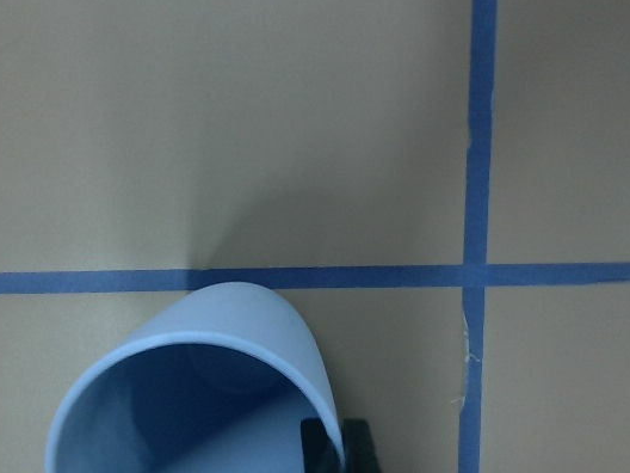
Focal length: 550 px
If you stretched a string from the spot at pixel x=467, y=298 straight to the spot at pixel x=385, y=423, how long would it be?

approximately 7.0cm

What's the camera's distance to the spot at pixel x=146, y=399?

approximately 21.3cm

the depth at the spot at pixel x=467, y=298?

approximately 24.8cm

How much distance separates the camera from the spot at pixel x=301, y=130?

approximately 23.7cm

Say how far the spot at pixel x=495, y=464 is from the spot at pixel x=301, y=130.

approximately 17.9cm

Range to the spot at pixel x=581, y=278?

approximately 24.7cm

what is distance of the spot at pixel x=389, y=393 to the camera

approximately 25.5cm

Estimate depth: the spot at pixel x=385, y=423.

approximately 25.7cm

